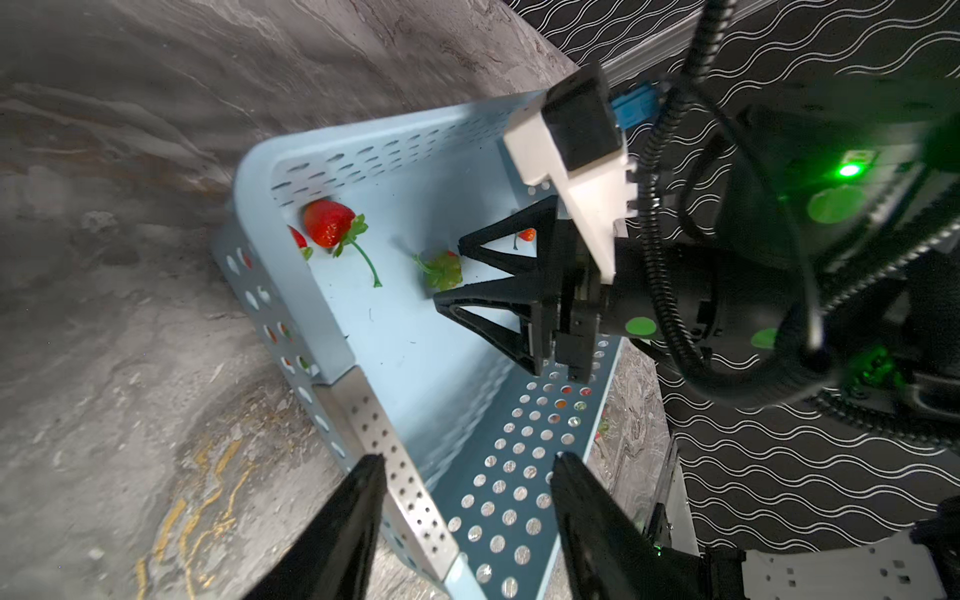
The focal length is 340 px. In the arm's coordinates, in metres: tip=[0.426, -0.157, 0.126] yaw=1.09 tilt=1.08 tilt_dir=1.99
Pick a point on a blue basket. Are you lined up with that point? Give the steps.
Blue basket: pixel (408, 390)
Going straight down, the gripper lands at: (409, 462)
Error right in the image ≈ 0.065 m
Error up in the image ≈ 0.024 m
Image right, in the arm's axes = (cos(yaw), sin(yaw)) = (cos(1.09), sin(1.09)) = (0.462, 0.887)
Image up, in the arm's axes = (-sin(yaw), cos(yaw)) = (-0.887, 0.462)
Move = error right × image right + error up × image up = 0.065 × (0.462, 0.887) + 0.024 × (-0.887, 0.462) = (0.009, 0.069) m
Goal = tip + move = (0.426, -0.157) + (0.009, 0.069) = (0.435, -0.088) m
Length of the move = √(0.009² + 0.069²) = 0.070 m
Lined up (within 0.02 m)? 0.070 ≥ 0.02, so no
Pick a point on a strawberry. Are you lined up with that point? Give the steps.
Strawberry: pixel (335, 226)
Going straight down, the gripper lands at: (409, 462)
Error right in the image ≈ -0.004 m
Error up in the image ≈ 0.103 m
Image right, in the arm's axes = (cos(yaw), sin(yaw)) = (cos(1.09), sin(1.09)) = (0.462, 0.887)
Image up, in the arm's axes = (-sin(yaw), cos(yaw)) = (-0.887, 0.462)
Move = error right × image right + error up × image up = -0.004 × (0.462, 0.887) + 0.103 × (-0.887, 0.462) = (-0.093, 0.044) m
Goal = tip + move = (0.426, -0.157) + (-0.093, 0.044) = (0.333, -0.113) m
Length of the move = √((-0.093)² + 0.044²) = 0.103 m
Lined up (within 0.02 m)? 0.103 ≥ 0.02, so no
